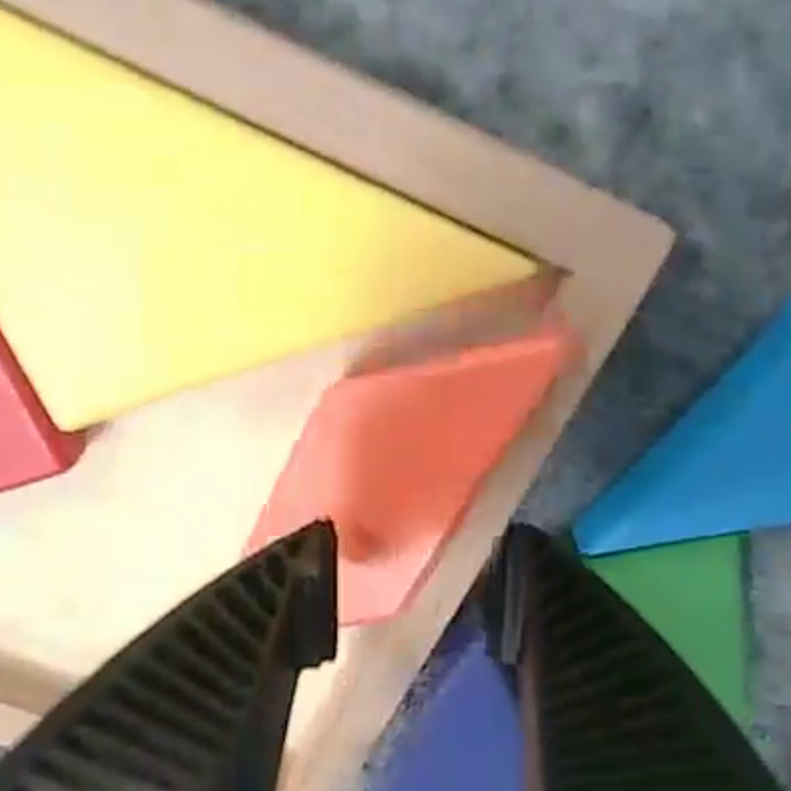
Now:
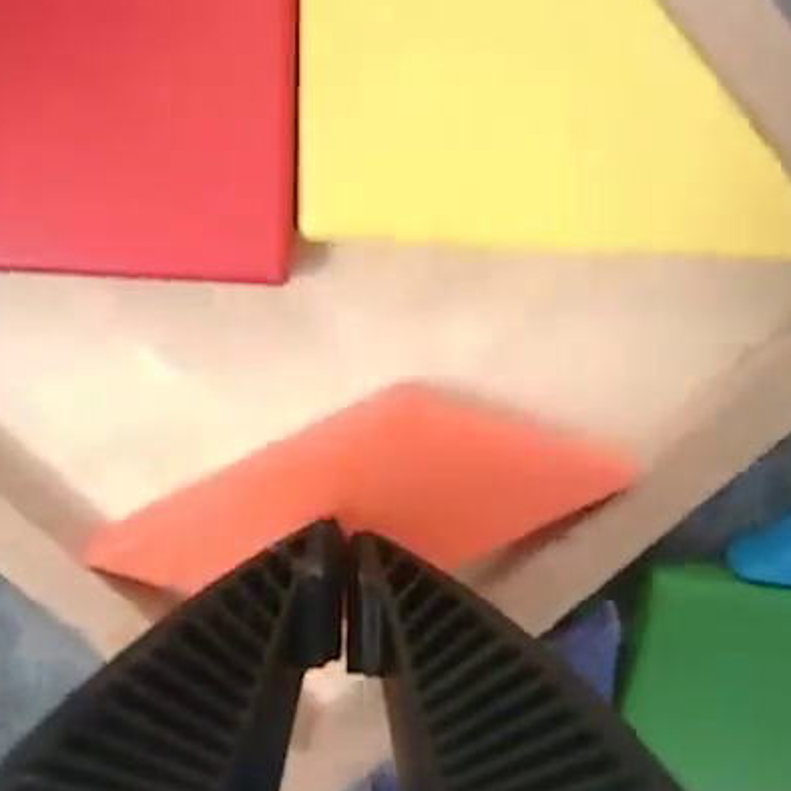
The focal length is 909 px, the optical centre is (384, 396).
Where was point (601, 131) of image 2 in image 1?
[261, 254]
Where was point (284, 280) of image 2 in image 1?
[68, 466]
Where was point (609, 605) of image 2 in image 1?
[477, 611]
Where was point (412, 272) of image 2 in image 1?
[183, 406]
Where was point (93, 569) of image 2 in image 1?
hidden
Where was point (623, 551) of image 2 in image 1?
[461, 570]
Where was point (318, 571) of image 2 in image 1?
on the gripper
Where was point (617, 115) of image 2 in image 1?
[268, 236]
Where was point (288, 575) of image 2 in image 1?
on the gripper
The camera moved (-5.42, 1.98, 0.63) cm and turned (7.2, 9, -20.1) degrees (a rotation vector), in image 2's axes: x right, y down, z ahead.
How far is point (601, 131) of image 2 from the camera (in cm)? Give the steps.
In image 1: (261, 254)
Lens distortion: small
With the camera's turn undone = (261, 254) rotated by (-7.2, -9, 20.1) degrees = (155, 306)
Parallax in x = 155 - 601 = -446 px
Pixels from centre = 155 - 384 = -229 px
Depth = (focal length * move right - pixels from centre * move ahead) / parallax = (909 * (-5.42) - (-229) * 0.63) / (-446) = (-4926.78 - (-144.27)) / (-446) = -4782.51 / (-446) = 10.7 cm
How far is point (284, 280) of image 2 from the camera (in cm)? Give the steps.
In image 1: (68, 466)
Lens distortion: small
With the camera's turn undone = (68, 466) rotated by (-7.2, -9, 20.1) degrees = (-131, 440)
Parallax in x = -131 - 284 = -415 px
Pixels from centre = -131 - 384 = -515 px
Depth = (focal length * move right - pixels from centre * move ahead) / parallax = (909 * (-5.42) - (-515) * 0.63) / (-415) = (-4926.78 - (-324.45)) / (-415) = -4602.33 / (-415) = 11.1 cm
